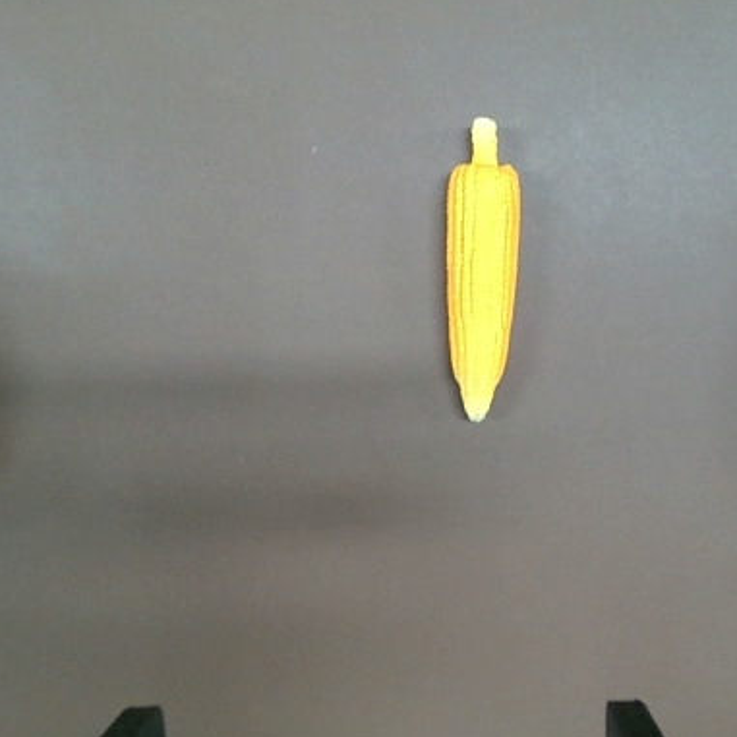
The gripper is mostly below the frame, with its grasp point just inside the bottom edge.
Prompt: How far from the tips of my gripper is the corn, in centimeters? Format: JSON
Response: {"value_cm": 38.2}

